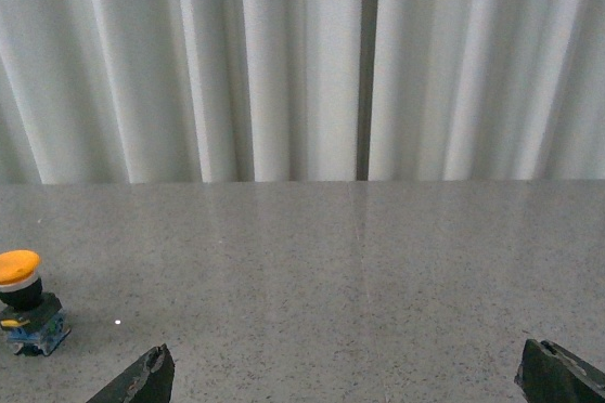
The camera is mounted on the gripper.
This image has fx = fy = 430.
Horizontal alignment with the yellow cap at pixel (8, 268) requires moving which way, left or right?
Left.
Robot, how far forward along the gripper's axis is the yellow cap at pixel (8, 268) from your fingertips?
About 7.1 in.
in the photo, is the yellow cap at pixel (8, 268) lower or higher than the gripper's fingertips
Higher.
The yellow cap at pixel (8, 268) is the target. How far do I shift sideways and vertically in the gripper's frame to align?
8.3 in to the left / 3.4 in down.
